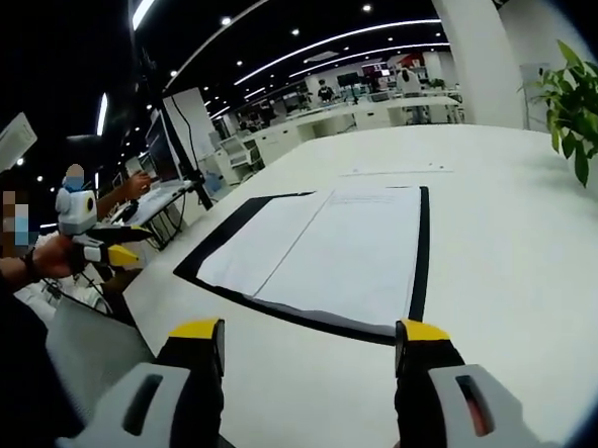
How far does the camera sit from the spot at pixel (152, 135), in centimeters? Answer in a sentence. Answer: The camera is separated from the spot at pixel (152, 135) by 58.9 cm.
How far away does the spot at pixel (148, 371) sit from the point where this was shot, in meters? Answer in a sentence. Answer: In camera coordinates, the spot at pixel (148, 371) has a depth of 0.067 m.
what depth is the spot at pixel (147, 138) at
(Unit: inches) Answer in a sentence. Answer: The spot at pixel (147, 138) has a depth from the camera of 25.8 in.
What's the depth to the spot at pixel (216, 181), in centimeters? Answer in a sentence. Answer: In this image, the depth of the spot at pixel (216, 181) is roughly 381.8 cm.
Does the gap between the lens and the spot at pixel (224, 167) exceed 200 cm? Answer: Yes.
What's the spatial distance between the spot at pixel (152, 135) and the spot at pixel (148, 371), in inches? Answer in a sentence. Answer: The estimated distance from the spot at pixel (148, 371) to the spot at pixel (152, 135) is 31.4 in.
